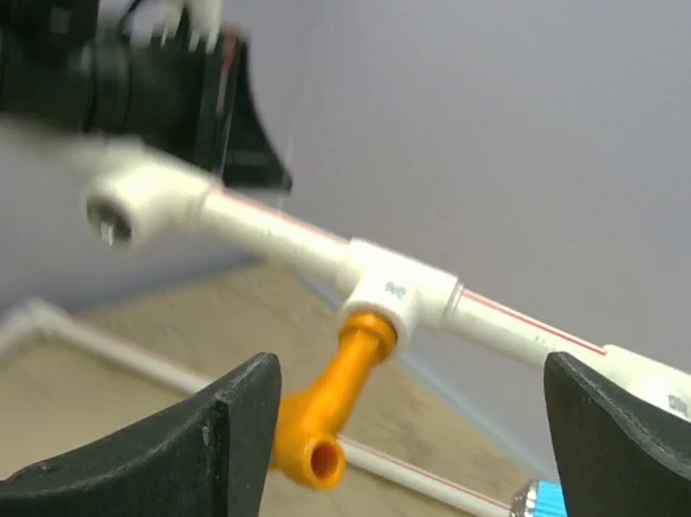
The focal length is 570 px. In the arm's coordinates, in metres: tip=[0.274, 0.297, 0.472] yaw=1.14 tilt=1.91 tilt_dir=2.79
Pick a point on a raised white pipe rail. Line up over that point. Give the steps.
Raised white pipe rail: at (510, 324)
Going straight down, the gripper lands: below the picture
Error right in the picture ≈ 0.065 m
Error up in the picture ≈ 0.136 m
Picture right, in the arm's axes = (cos(yaw), sin(yaw)) = (cos(1.14), sin(1.14)) = (0.418, 0.909)
Picture up, in the arm's axes = (-sin(yaw), cos(yaw)) = (-0.909, 0.418)
Move = error right × picture right + error up × picture up = 0.065 × (0.418, 0.909) + 0.136 × (-0.909, 0.418) = (-0.096, 0.116) m
New position = tip + move = (0.274, 0.297) + (-0.096, 0.116) = (0.178, 0.413) m
Distance to move = √((-0.096)² + 0.116²) = 0.151 m
Already lined up (within 0.02 m)? 0.151 ≥ 0.02, so no
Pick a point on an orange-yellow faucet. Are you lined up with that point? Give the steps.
Orange-yellow faucet: at (328, 403)
Going straight down, the gripper lands: below the picture
Error right in the picture ≈ -0.021 m
Error up in the picture ≈ 0.064 m
Picture right, in the arm's axes = (cos(yaw), sin(yaw)) = (cos(1.14), sin(1.14)) = (0.418, 0.909)
Picture up, in the arm's axes = (-sin(yaw), cos(yaw)) = (-0.909, 0.418)
Move = error right × picture right + error up × picture up = -0.021 × (0.418, 0.909) + 0.064 × (-0.909, 0.418) = (-0.067, 0.008) m
New position = tip + move = (0.274, 0.297) + (-0.067, 0.008) = (0.207, 0.305) m
Distance to move = √((-0.067)² + 0.008²) = 0.067 m
Lined up (within 0.02 m)? 0.067 ≥ 0.02, so no
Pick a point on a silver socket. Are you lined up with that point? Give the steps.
Silver socket: at (119, 215)
Going straight down, the gripper lands: below the picture
Error right in the picture ≈ -0.148 m
Error up in the picture ≈ 0.161 m
Picture right, in the arm's axes = (cos(yaw), sin(yaw)) = (cos(1.14), sin(1.14)) = (0.418, 0.909)
Picture up, in the arm's axes = (-sin(yaw), cos(yaw)) = (-0.909, 0.418)
Move = error right × picture right + error up × picture up = -0.148 × (0.418, 0.909) + 0.161 × (-0.909, 0.418) = (-0.208, -0.067) m
New position = tip + move = (0.274, 0.297) + (-0.208, -0.067) = (0.066, 0.230) m
Distance to move = √((-0.208)² + (-0.067)²) = 0.219 m
Lined up (within 0.02 m)? 0.219 ≥ 0.02, so no
